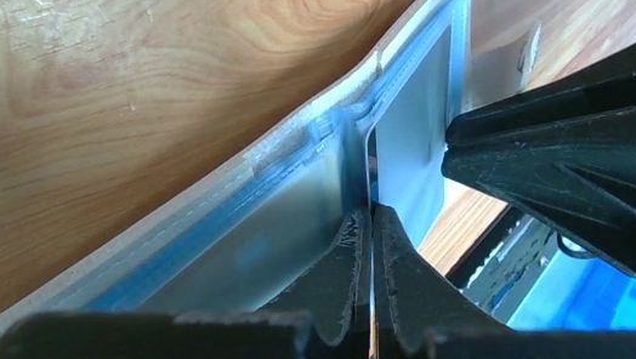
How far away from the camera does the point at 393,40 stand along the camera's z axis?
13.4 cm

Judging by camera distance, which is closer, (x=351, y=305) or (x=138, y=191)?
(x=351, y=305)

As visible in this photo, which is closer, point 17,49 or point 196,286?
point 17,49

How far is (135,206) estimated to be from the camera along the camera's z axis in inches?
4.33

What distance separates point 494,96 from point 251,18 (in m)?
0.138

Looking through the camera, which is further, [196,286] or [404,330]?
[196,286]

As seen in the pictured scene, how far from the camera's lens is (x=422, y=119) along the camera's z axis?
0.528 feet

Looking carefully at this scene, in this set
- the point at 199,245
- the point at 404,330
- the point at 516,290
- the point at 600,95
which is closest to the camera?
the point at 404,330

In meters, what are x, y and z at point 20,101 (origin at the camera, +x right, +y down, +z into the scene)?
(-0.046, -0.012, 0.086)

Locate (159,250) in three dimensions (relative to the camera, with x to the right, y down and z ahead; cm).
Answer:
(-3.0, 1.4, 10.6)

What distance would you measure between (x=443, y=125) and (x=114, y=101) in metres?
0.114

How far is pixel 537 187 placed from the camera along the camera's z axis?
0.535 feet

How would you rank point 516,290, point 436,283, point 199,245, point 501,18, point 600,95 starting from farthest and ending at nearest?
point 516,290 → point 501,18 → point 600,95 → point 199,245 → point 436,283

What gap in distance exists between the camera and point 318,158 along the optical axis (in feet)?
0.414

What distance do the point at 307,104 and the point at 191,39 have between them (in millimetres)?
30

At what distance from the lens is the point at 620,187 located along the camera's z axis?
151mm

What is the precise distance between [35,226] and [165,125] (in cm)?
2.8

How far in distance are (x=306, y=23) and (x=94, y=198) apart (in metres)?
0.059

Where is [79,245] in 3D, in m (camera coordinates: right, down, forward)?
(-0.044, 0.012, 0.104)

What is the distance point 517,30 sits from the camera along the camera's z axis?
0.210 meters

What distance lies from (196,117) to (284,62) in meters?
0.025

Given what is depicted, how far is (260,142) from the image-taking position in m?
0.117

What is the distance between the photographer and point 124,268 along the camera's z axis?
104mm
